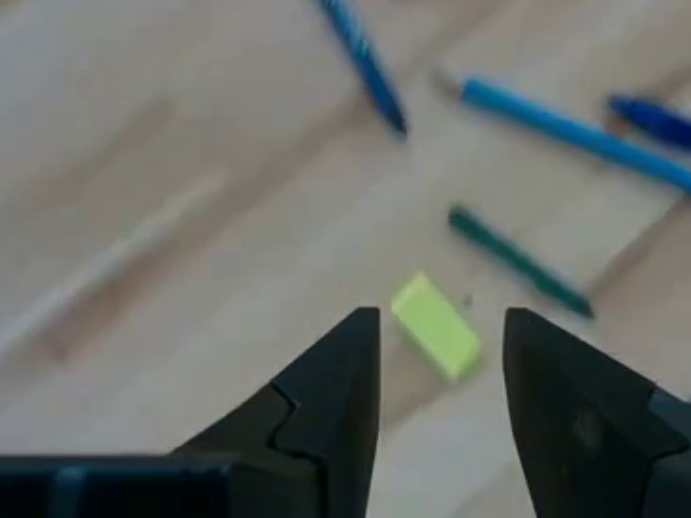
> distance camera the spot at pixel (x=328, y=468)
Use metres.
around 0.061 metres
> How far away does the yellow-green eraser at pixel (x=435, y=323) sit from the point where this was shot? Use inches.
around 10.2 inches
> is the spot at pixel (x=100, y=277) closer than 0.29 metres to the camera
yes
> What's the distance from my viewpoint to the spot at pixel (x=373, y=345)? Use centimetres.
around 9.1 centimetres
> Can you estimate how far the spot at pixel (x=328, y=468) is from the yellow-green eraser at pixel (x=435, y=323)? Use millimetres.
around 203 millimetres
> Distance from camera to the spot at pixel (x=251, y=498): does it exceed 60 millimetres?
no
